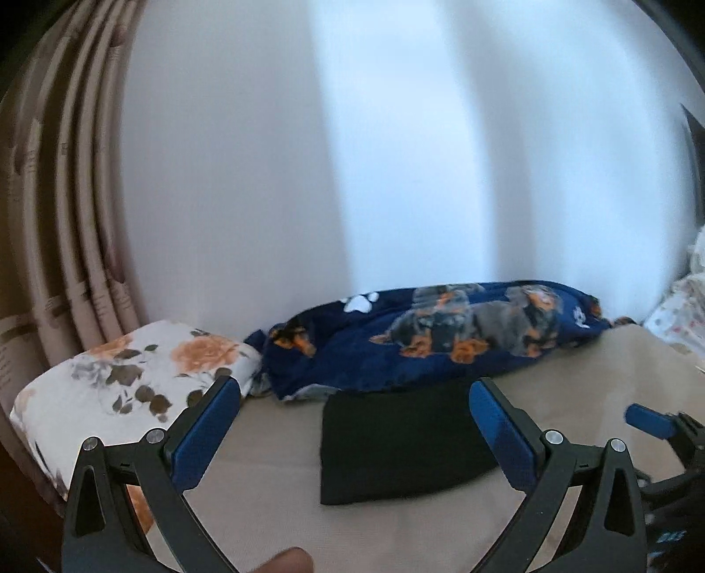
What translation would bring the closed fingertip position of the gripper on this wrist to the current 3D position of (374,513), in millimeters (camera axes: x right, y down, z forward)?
(27, 248, 144)

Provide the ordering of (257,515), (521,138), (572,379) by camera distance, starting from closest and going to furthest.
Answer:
(257,515) < (572,379) < (521,138)

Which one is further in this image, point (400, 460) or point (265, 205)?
point (265, 205)

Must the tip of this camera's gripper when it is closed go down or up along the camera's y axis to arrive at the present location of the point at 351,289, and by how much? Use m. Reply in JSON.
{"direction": "up", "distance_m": 0.056}

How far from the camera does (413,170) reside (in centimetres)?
56.9

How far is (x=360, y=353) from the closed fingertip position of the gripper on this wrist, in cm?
40.7

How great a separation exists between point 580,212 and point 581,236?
6.9 centimetres

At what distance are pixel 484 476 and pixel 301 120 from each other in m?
0.790

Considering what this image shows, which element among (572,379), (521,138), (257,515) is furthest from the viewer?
(521,138)

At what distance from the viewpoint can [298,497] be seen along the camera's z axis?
310 millimetres

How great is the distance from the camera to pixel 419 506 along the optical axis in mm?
274

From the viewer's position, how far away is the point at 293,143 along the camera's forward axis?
1.852 ft

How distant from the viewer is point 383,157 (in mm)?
565

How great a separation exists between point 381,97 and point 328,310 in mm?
533

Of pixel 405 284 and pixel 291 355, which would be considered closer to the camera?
pixel 291 355

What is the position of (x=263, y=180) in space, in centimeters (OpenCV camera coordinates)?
(-22.2, -28.6, 59.6)

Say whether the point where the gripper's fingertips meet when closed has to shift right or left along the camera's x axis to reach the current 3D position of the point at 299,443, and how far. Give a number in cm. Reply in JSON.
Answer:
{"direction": "left", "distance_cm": 9.6}

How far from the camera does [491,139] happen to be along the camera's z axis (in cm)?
52.4

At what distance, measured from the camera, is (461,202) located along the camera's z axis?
582 millimetres

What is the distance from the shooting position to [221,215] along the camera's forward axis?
24.67 inches

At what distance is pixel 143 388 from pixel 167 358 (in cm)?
11.6

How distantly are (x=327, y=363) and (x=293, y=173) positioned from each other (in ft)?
1.442

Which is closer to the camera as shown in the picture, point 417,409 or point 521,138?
point 417,409

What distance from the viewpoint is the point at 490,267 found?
620 mm

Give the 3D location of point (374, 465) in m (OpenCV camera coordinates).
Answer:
(0.030, 0.240, 0.338)

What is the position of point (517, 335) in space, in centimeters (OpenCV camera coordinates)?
(33.6, 7.6, 48.6)

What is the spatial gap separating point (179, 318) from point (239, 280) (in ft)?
0.890
